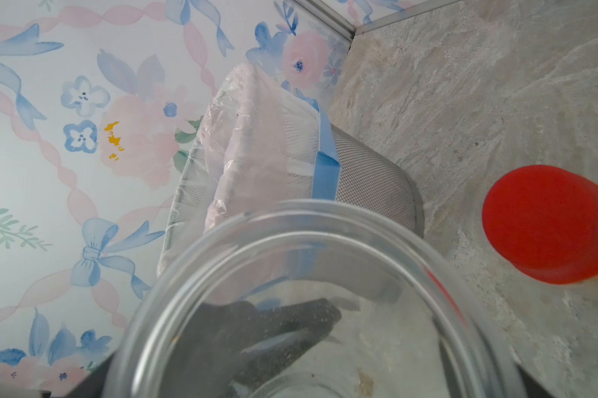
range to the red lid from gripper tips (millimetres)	174
